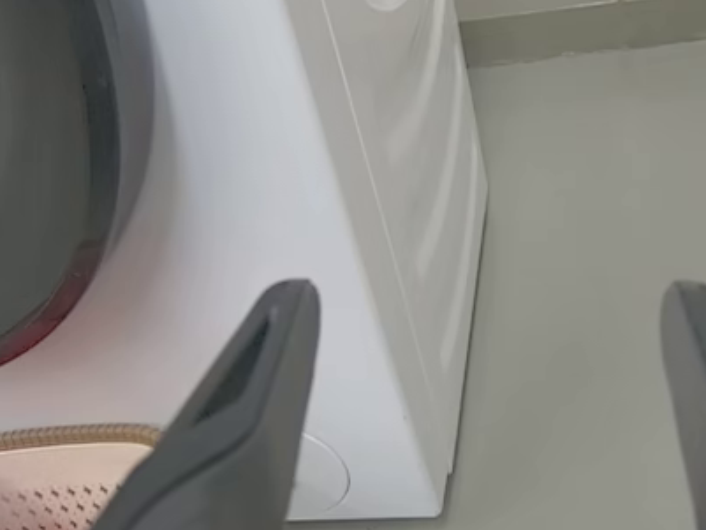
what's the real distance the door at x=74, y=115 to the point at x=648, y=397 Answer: 44.5 centimeters
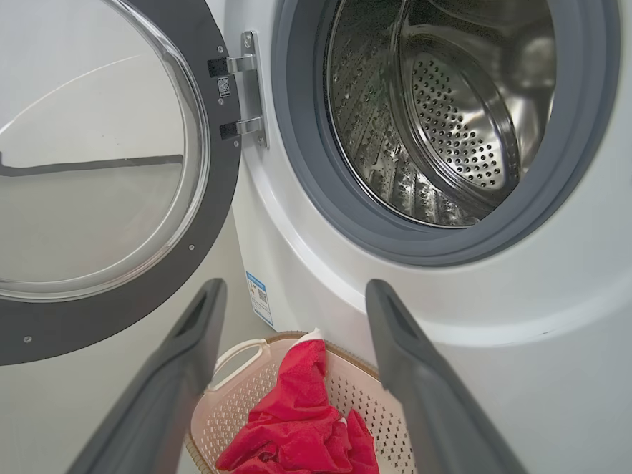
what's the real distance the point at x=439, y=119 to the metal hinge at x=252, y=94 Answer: 33.7 centimeters
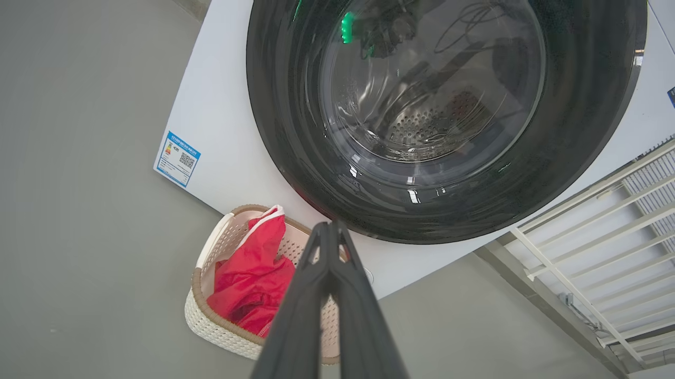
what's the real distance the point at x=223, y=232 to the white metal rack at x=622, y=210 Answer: 151.3 centimeters
